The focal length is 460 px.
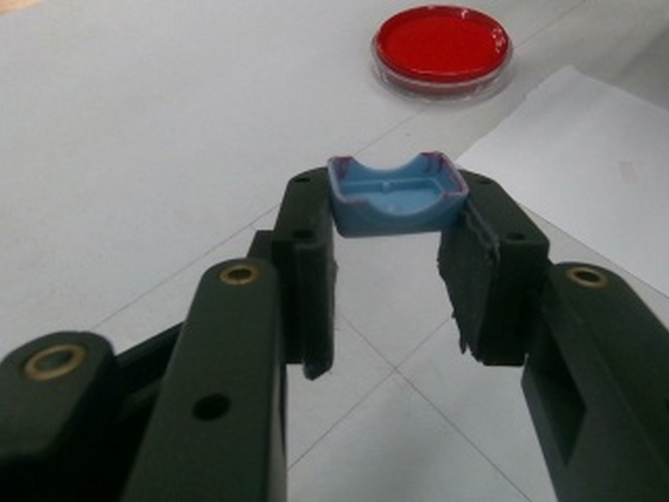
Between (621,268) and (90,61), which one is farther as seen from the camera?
(90,61)

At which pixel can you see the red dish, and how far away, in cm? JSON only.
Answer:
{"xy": [444, 49], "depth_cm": 25.4}

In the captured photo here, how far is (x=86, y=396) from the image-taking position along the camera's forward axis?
0.189 feet

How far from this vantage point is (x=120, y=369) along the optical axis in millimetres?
69

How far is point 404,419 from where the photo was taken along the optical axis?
15.1 cm

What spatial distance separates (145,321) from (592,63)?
10.77 inches

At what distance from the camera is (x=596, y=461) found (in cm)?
5.9

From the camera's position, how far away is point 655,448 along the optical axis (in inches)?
1.88

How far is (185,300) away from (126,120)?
129mm

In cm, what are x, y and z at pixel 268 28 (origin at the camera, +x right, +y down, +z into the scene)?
(-4.4, -14.9, 30.5)

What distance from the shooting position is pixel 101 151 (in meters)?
0.24

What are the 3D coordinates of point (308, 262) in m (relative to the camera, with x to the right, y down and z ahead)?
(-0.005, 0.002, 0.083)

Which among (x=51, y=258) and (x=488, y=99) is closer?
(x=51, y=258)

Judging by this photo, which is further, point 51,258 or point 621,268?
point 51,258

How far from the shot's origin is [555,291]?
75 mm

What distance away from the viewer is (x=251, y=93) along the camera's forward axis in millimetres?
263

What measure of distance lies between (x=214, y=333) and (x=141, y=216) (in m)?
0.17

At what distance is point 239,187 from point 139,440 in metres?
0.17
